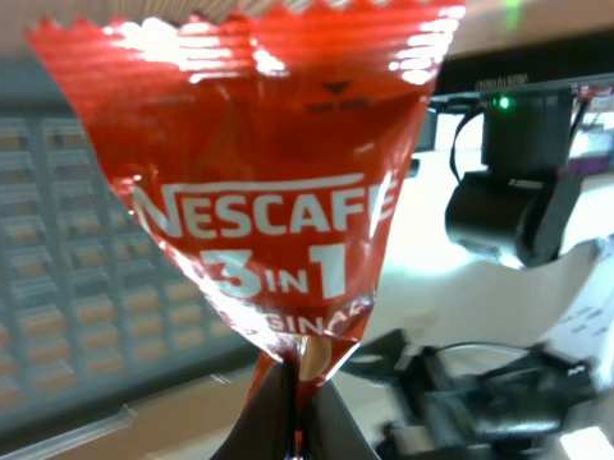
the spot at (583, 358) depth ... 43.1 cm
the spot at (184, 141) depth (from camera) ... 7.0 cm
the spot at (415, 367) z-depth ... 40.8 cm
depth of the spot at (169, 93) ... 6.8 cm
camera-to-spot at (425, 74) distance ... 6.6 cm
